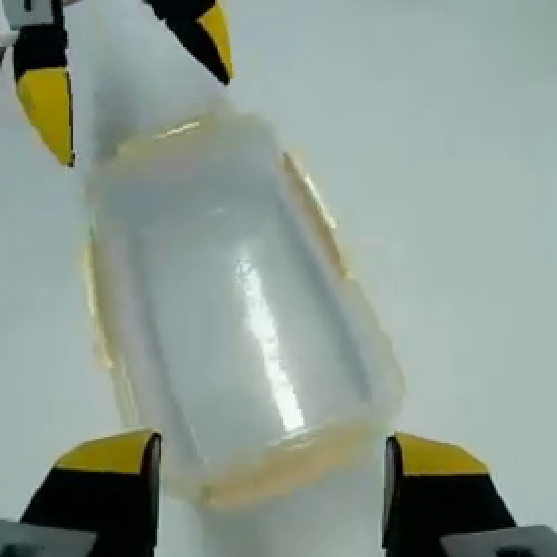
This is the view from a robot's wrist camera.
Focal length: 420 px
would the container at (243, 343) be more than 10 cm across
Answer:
Yes
